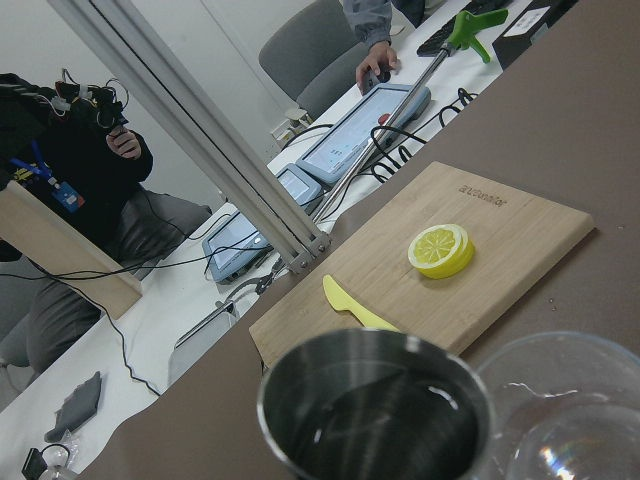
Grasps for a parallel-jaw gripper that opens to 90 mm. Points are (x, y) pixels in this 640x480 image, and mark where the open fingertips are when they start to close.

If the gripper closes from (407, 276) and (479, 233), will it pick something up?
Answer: Yes

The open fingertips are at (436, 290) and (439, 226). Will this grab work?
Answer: Yes

